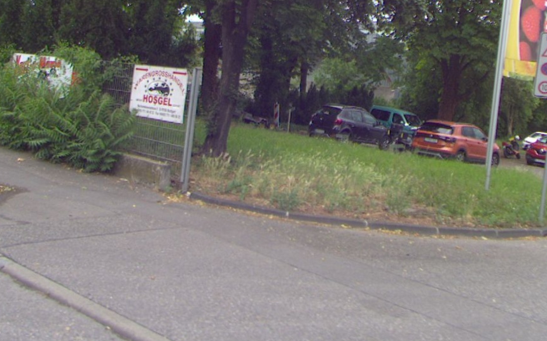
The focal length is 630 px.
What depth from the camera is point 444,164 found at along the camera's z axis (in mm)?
17151

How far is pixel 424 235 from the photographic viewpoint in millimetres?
8173

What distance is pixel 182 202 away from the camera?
312 inches

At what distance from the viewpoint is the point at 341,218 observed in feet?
26.3

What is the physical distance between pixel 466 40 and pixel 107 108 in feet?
86.4

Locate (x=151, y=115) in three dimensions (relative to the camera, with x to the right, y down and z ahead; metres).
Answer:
(-1.70, -0.75, 8.79)

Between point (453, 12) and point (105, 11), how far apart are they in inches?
926

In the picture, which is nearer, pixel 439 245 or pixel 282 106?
pixel 439 245

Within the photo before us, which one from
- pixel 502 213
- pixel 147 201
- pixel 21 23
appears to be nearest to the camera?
pixel 147 201

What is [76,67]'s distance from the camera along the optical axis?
9664 millimetres

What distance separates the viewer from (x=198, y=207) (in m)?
7.66

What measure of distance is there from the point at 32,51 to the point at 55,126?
2861 millimetres

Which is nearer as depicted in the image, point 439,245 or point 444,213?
point 439,245

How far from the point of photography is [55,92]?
9.61 m

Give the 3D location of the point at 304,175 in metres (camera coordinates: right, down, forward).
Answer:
(0.43, 0.07, 8.72)

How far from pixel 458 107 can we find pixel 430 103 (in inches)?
109

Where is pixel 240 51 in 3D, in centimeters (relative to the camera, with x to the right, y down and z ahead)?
(-56, -199, 1075)

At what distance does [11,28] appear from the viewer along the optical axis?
11633 millimetres

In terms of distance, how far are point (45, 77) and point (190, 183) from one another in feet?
12.4

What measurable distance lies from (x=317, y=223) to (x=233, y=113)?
12.1ft

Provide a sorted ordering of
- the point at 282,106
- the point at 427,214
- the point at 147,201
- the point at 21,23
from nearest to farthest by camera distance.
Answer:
the point at 147,201 < the point at 427,214 < the point at 21,23 < the point at 282,106

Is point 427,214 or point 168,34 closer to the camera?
point 427,214

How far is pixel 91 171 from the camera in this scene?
9.06 meters
